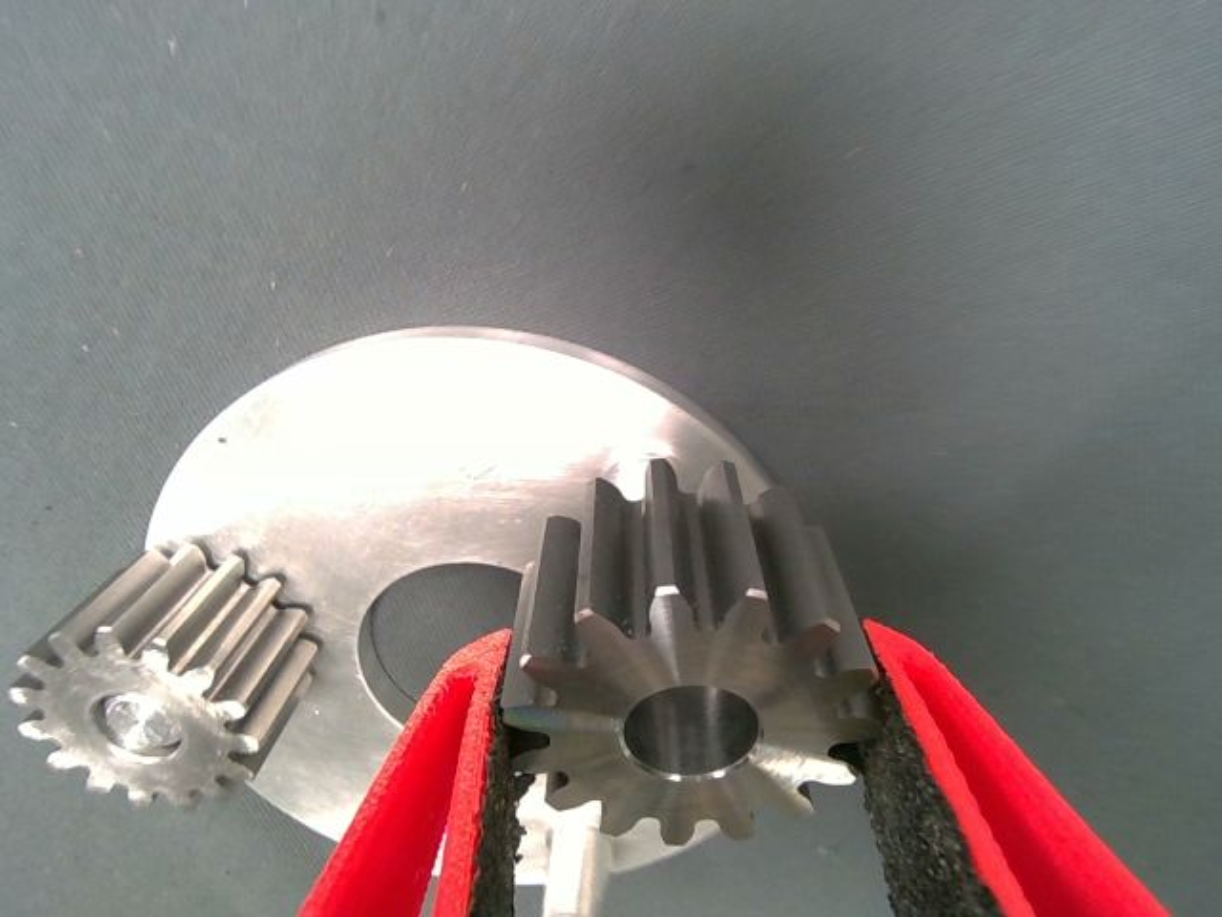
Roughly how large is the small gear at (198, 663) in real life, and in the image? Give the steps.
Actual size: about 4.2 cm
Edge pixels: (76, 767), (272, 601)
Apparent size = sqrt((272 - 76)^2 + (767 - 601)^2) = 257 px
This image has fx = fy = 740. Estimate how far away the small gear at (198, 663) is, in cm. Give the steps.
Depth = focal length * actual size / apparent size = 740 * 4.2 / 257 = 12.1 cm
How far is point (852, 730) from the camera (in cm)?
8.2
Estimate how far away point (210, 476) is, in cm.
13.1
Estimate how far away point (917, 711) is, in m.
0.074
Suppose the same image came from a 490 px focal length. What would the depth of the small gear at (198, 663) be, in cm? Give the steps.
Depth = focal length * actual size / apparent size = 490 * 4.2 / 257 = 8.0 cm
